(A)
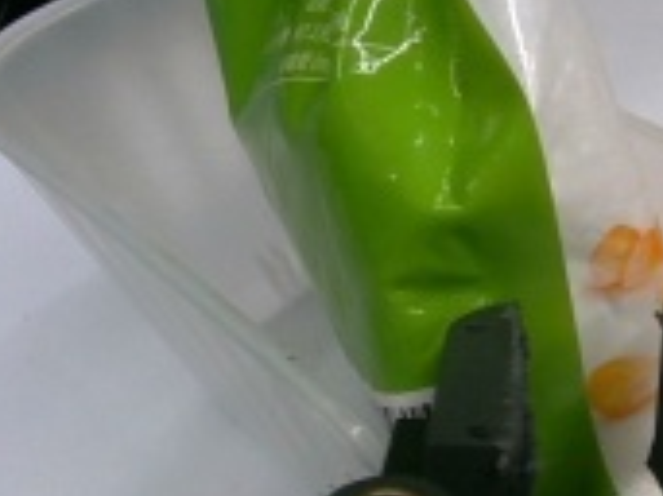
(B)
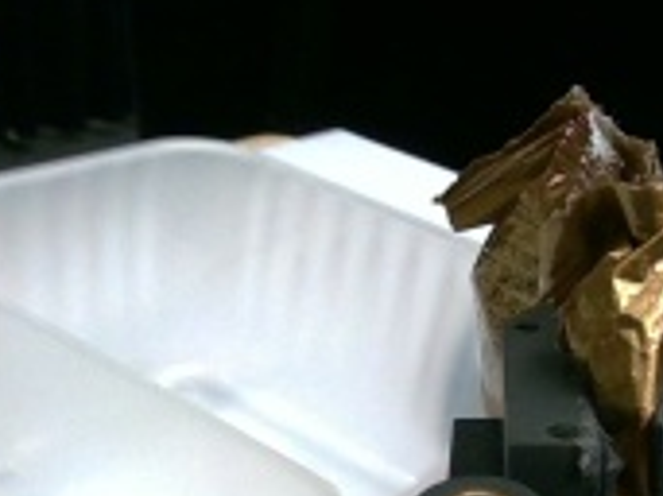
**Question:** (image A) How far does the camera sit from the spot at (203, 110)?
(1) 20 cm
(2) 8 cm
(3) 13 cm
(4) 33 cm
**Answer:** 1

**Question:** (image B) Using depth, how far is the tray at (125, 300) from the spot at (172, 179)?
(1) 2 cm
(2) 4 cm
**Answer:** 2

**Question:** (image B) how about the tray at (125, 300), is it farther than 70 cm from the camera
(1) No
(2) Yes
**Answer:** 1

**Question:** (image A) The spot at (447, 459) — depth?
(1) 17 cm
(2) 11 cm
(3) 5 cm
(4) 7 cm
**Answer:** 4

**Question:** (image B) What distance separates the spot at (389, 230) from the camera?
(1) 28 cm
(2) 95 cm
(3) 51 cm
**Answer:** 1

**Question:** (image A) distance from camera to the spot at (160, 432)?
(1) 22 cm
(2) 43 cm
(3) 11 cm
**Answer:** 1

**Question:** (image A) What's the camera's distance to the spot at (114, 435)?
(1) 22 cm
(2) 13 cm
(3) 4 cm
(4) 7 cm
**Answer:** 1

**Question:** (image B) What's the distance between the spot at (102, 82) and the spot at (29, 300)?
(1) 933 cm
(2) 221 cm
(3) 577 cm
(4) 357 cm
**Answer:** 2

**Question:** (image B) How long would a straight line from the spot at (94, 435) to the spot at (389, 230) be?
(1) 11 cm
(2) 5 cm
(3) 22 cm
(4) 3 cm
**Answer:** 1

